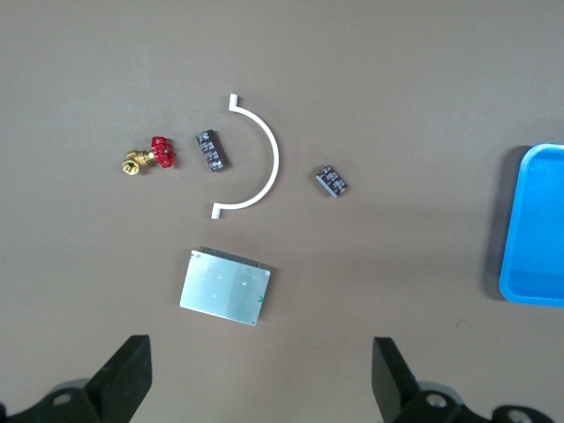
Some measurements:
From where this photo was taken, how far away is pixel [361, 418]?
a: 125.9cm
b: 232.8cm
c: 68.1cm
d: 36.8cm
c
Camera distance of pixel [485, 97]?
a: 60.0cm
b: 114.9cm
a
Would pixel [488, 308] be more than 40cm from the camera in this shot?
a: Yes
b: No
a
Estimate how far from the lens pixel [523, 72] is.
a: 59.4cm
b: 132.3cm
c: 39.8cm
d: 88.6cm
a
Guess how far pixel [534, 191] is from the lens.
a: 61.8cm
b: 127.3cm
a
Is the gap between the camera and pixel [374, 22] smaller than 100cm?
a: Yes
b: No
a
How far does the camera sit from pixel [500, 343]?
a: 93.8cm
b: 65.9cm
b
